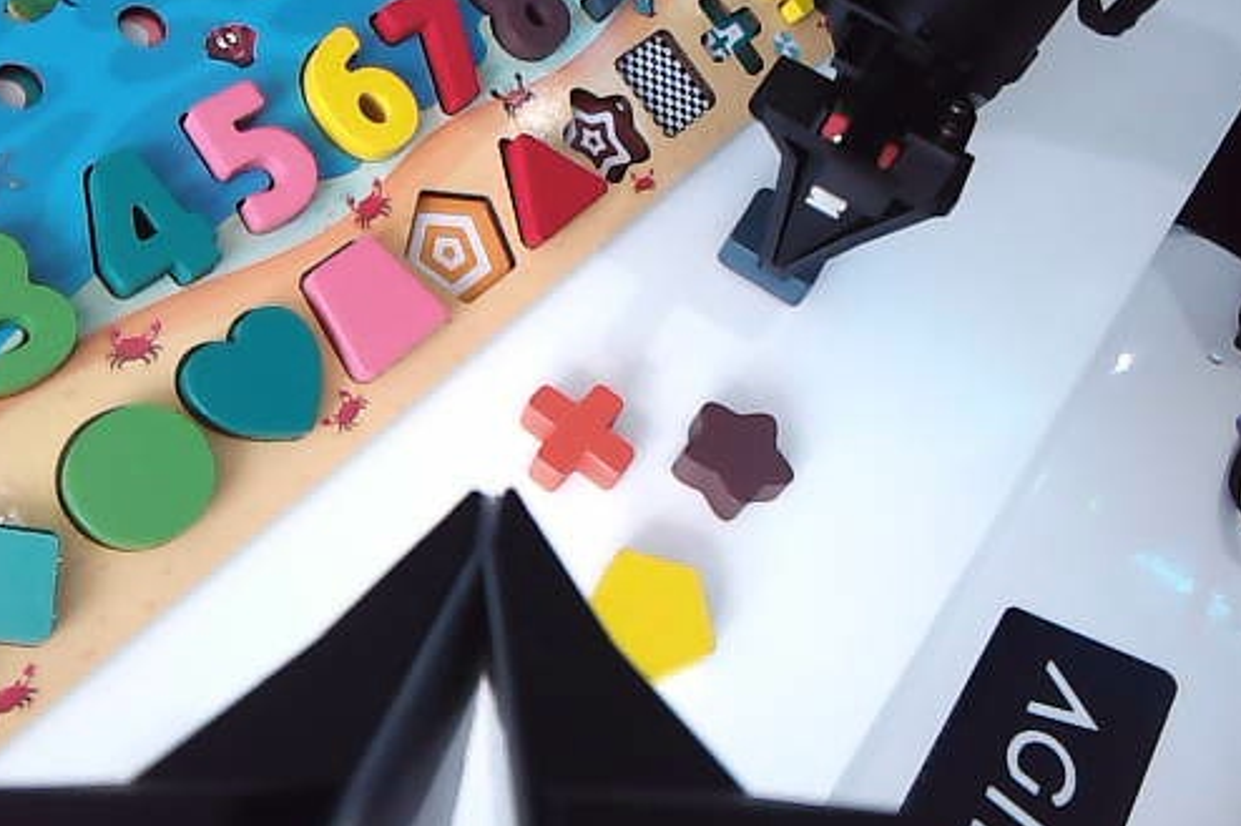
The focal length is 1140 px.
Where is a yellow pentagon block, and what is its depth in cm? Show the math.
Location: (654, 613)
Edges: (620, 550), (695, 663)
Span in pixels = √((695 - 620)² + (663 - 550)²) = 136 px
Real span ≈ 4.0 cm
Depth = focal length · real span / span in pixels = 1140 · 4.0 / 136 = 33.5 cm
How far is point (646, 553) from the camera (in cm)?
35.4
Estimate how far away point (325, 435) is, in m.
0.341
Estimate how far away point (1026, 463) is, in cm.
43.0
